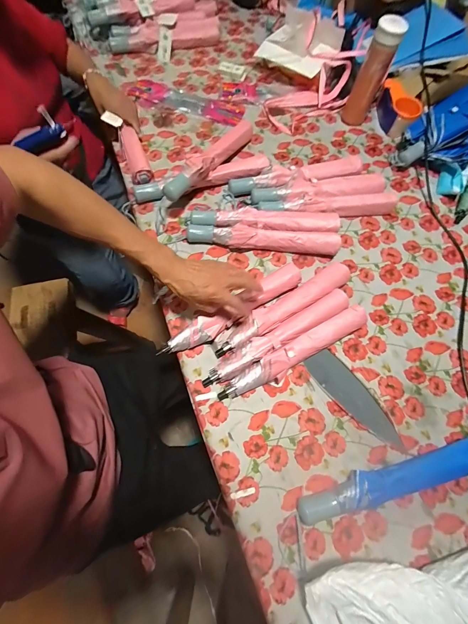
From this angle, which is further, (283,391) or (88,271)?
(88,271)

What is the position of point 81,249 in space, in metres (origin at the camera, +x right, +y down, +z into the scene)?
(-0.511, -0.209, 0.928)

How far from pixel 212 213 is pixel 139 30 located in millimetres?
803

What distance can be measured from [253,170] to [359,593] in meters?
0.818

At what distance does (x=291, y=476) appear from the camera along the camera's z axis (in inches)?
18.93

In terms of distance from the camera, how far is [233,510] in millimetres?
452

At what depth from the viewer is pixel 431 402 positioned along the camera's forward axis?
546 mm

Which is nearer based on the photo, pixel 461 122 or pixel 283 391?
pixel 283 391

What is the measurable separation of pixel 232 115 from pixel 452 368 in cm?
88.8

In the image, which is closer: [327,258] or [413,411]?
[413,411]

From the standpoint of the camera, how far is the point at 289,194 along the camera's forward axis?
69.0cm

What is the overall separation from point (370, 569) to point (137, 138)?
39.67 inches

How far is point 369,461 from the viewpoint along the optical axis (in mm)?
501

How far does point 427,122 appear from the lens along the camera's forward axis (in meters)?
0.751

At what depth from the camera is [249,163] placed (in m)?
0.714

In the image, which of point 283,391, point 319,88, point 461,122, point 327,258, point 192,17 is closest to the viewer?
point 283,391

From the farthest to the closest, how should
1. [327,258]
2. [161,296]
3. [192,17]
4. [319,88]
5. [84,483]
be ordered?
1. [192,17]
2. [319,88]
3. [327,258]
4. [161,296]
5. [84,483]

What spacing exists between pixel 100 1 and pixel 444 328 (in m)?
1.438

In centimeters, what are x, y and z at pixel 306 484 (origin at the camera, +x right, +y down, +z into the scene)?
(12.4, 29.7, 47.8)

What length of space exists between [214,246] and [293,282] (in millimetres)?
201

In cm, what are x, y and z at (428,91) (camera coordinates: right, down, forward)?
(58.3, -66.1, 83.2)

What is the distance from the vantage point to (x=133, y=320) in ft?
4.475

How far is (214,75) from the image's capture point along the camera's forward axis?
0.913 m
